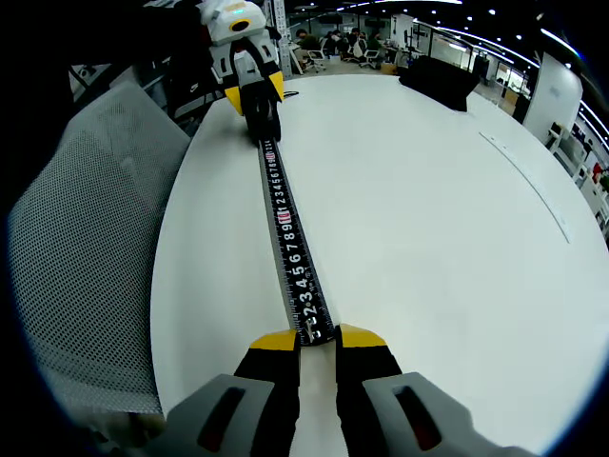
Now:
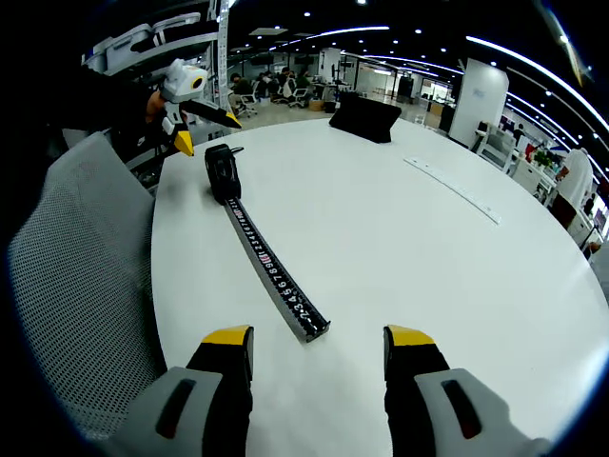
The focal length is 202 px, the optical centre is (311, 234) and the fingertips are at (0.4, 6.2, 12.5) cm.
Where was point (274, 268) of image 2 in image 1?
[292, 233]
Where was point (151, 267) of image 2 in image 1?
[164, 214]
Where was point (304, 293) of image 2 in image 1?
[318, 279]
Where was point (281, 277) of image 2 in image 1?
[296, 247]
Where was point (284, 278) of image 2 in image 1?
[301, 250]
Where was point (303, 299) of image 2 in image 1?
[315, 287]
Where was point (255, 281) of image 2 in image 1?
[265, 240]
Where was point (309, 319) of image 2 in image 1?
[314, 319]
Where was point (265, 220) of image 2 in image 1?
[301, 169]
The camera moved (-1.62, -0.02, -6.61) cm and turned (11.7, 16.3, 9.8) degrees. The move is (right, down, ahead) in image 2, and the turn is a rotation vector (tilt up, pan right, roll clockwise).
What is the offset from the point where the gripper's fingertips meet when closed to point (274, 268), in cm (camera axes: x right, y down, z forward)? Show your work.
Same point in image 1: (292, 233)
Lens distortion: small
With the camera's turn undone = (292, 233) rotated by (-11.7, -16.3, -9.8) degrees = (234, 285)
Shift in x = 234 - 274 = -40 px
Pixels from centre = 234 - 311 = -77 px
Depth = (focal length * move right - pixels from centre * move ahead) / shift = (202 * (-1.62) - (-77) * (-6.61)) / (-40) = (-327.24 - 508.97) / (-40) = -836.21 / (-40) = 20.9 cm
Right of the camera ≈ -3.9 cm
Down from the camera ≈ 3.7 cm
From the fingertips = (right, down, depth) - fingertips = (-3.9, 3.7, 20.9) - (0.4, 6.2, 12.5) = (-4.3, -2.5, 8.4) cm
Between the fingers? no
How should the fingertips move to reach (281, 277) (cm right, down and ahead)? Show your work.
Same point in image 1: (296, 247)
Lens distortion: small
With the camera's turn undone = (296, 247) rotated by (-11.7, -16.3, -9.8) degrees = (240, 300)
Shift in x = 240 - 281 = -41 px
Pixels from centre = 240 - 311 = -71 px
Depth = (focal length * move right - pixels from centre * move ahead) / shift = (202 * (-1.62) - (-71) * (-6.61)) / (-41) = (-327.24 - 469.31) / (-41) = -796.55 / (-41) = 19.4 cm
Right of the camera ≈ -3.0 cm
Down from the camera ≈ 4.3 cm
From the fingertips = (right, down, depth) - fingertips = (-3.0, 4.3, 19.4) - (0.4, 6.2, 12.5) = (-3.4, -1.9, 6.9) cm
Between the fingers? no
